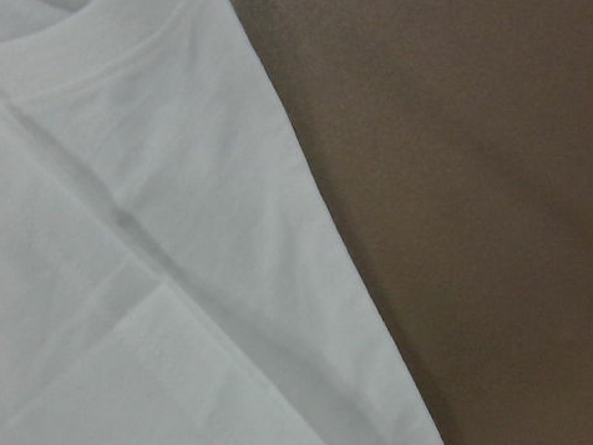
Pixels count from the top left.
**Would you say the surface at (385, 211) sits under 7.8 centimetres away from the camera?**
nope

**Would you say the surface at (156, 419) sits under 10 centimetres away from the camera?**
nope

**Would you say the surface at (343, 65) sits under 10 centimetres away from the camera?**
nope

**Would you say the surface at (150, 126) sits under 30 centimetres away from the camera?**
yep

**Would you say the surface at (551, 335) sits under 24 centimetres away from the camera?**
yep

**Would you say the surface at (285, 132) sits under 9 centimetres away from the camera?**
nope

